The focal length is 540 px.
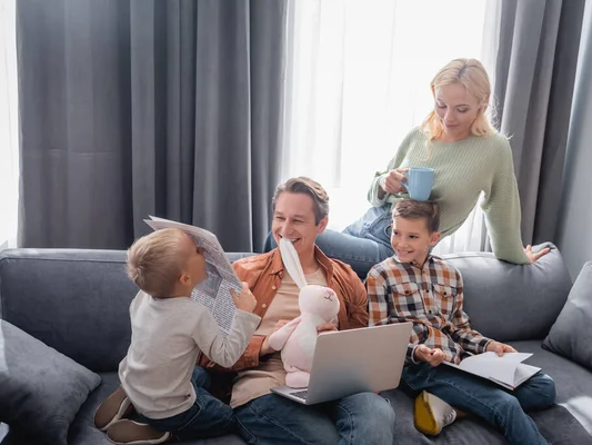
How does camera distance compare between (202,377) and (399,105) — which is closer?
(202,377)

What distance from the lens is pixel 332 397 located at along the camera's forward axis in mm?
1545

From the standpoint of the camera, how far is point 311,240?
1.79 m

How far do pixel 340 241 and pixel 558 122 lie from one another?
1520 mm

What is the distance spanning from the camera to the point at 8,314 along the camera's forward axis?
174 centimetres

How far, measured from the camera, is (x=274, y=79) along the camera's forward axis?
2.33 metres

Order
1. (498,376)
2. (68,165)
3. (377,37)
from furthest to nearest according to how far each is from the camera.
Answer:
(377,37) → (68,165) → (498,376)

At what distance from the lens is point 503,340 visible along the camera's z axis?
2.25 meters

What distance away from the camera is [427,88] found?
2710 millimetres

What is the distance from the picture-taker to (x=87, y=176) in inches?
85.8

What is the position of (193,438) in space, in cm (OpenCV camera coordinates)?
(-29, 61, 152)

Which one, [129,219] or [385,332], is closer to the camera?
[385,332]

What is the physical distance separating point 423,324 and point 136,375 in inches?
37.8

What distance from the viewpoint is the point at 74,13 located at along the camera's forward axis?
2042 mm

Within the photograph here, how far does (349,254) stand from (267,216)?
1.78 feet

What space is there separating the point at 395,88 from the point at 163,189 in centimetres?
125

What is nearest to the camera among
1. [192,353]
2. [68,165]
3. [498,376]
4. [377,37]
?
[192,353]

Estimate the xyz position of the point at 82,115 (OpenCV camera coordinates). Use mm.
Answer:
(-841, -423, 2122)

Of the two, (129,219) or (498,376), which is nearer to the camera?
(498,376)

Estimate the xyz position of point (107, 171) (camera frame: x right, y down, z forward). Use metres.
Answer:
(-0.78, -0.21, 2.21)

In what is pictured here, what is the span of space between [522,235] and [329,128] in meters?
1.22

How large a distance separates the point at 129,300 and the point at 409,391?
1003mm

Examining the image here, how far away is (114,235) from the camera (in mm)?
2284
